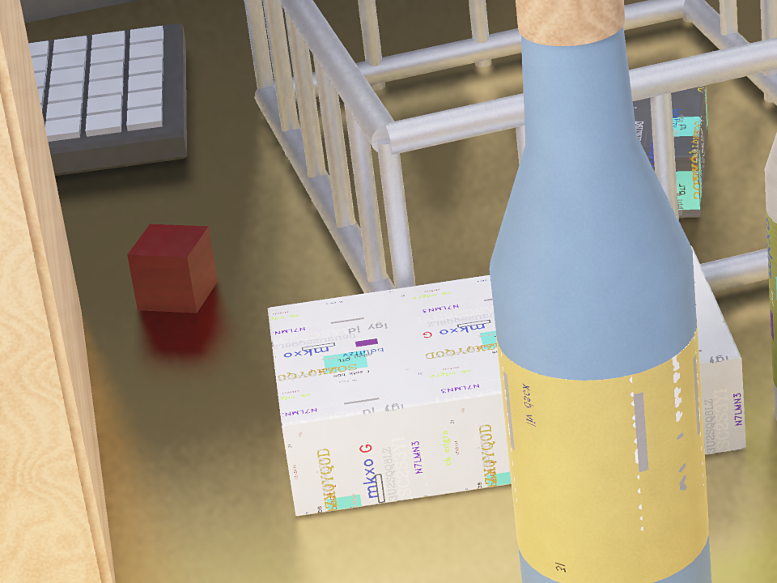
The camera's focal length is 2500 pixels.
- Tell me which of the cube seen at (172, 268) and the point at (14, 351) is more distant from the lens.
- The cube seen at (172, 268).
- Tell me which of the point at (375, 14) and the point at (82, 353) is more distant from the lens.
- The point at (375, 14).
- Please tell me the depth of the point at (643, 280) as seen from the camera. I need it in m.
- Roughly 0.712 metres.
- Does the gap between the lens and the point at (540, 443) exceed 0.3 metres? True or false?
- True.
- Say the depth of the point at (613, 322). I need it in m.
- Roughly 0.713 metres.
